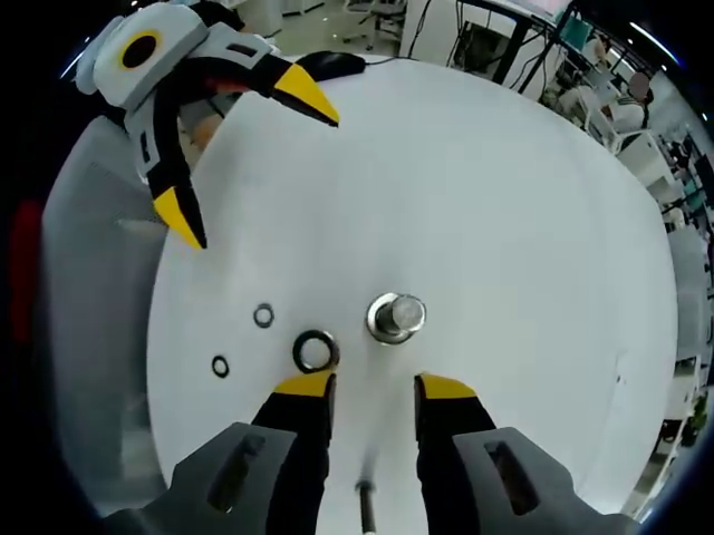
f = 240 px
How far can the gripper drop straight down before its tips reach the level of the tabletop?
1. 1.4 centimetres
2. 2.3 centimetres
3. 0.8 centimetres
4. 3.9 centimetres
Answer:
4
